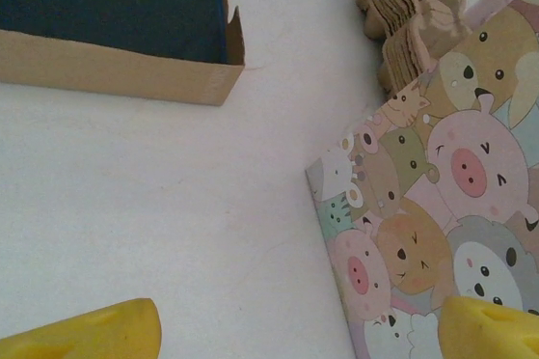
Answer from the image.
<question>What's the camera's distance to the box at (29,55)? In cm, please.</question>
<answer>23</answer>
<question>In which lateral direction, left or right, does the box at (29,55) sit relative to the gripper?</question>
<answer>left</answer>
<question>In the wrist cam, what up/down offset separates the end effector's pointing axis from the box at (29,55)? In cm, please. Count up as positive.</question>
<answer>+4</answer>
